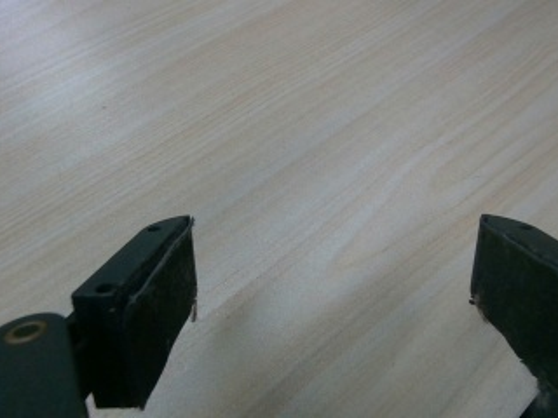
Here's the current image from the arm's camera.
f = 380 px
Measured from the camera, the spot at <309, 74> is 0.171 metres away.
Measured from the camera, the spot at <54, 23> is 0.196 metres away.
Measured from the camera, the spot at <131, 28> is 0.192 metres away.
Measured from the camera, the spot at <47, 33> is 0.192 metres away.
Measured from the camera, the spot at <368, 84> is 0.166 metres away.
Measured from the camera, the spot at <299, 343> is 0.116 metres away.
